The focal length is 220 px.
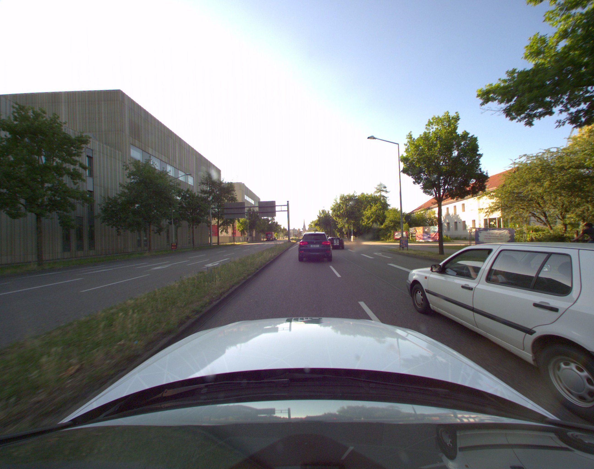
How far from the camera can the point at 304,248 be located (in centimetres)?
1206

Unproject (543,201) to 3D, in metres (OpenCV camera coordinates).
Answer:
(15.68, -2.03, 14.41)

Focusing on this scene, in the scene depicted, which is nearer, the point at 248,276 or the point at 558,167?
the point at 248,276

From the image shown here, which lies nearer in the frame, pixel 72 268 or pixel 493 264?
pixel 493 264

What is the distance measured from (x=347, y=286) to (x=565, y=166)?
1645cm

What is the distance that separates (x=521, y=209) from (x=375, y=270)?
14.7m

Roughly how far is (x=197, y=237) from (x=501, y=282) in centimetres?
5427

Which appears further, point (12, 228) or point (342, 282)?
point (12, 228)

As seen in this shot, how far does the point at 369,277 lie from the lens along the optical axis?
7859 millimetres

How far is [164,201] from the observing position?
26.8 m

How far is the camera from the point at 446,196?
14.2m

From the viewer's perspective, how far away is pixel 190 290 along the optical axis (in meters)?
5.07

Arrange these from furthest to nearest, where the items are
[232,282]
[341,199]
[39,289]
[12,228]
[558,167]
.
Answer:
[341,199]
[12,228]
[558,167]
[39,289]
[232,282]

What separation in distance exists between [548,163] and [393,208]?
3223cm

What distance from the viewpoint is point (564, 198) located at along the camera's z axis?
41.2 ft

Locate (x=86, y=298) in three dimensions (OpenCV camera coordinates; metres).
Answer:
(-5.53, 1.67, 5.72)

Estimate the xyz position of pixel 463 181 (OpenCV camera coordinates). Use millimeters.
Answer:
(9492, -3003, 12955)

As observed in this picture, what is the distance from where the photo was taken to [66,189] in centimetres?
1582

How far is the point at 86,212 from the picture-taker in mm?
24652

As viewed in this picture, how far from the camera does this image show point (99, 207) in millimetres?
26310

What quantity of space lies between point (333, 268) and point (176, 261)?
11.7 meters

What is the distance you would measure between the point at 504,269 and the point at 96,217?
1179 inches

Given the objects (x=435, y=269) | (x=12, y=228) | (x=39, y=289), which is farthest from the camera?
(x=12, y=228)
